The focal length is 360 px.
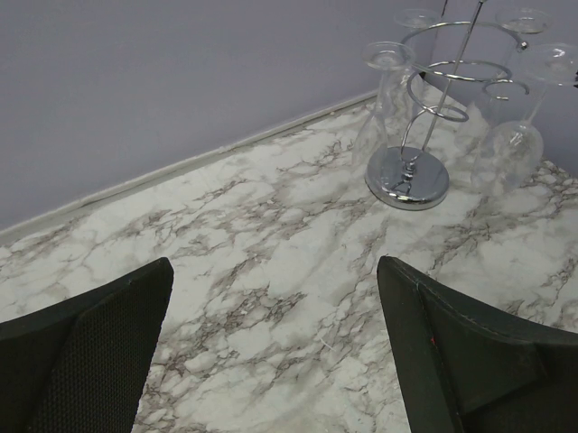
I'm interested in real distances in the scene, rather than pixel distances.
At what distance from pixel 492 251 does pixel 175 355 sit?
1.607 feet

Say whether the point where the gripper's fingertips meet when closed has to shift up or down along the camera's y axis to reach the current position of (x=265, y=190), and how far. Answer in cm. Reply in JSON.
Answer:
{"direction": "up", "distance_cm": 7.3}

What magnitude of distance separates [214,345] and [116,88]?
0.407m

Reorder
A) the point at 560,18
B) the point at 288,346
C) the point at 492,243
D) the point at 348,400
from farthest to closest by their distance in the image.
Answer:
the point at 560,18, the point at 492,243, the point at 288,346, the point at 348,400

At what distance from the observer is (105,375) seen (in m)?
0.094

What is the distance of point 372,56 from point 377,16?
0.330m

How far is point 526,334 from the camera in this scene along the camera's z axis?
67mm

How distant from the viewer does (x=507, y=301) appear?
49.6 centimetres

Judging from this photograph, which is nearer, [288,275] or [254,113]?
[288,275]

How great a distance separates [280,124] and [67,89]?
392mm

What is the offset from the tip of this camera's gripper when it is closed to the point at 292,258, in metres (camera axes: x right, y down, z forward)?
(0.007, 0.038, 0.394)

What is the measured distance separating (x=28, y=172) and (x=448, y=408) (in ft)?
2.162

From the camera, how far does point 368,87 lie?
0.830 metres

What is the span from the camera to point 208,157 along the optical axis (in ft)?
2.269

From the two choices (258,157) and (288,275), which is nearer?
(288,275)

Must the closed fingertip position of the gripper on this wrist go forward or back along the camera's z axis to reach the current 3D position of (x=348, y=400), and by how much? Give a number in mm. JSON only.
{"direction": "forward", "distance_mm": 271}

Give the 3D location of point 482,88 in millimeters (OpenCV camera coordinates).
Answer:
(224, -156, 412)

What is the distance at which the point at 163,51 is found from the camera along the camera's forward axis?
533 mm

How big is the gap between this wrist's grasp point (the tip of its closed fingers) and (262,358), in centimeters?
34.2

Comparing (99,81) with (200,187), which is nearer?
(99,81)

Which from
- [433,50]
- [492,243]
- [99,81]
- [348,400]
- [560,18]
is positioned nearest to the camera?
[348,400]

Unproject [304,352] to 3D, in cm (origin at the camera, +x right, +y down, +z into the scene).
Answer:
(1.6, 16.9, 45.6)

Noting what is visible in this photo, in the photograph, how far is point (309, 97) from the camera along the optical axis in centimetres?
75.4

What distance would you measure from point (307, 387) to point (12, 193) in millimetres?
542

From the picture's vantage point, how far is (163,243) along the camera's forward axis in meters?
0.563

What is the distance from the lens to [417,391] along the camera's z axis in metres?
0.106

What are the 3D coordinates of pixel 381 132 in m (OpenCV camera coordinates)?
(0.138, -0.138, 0.547)
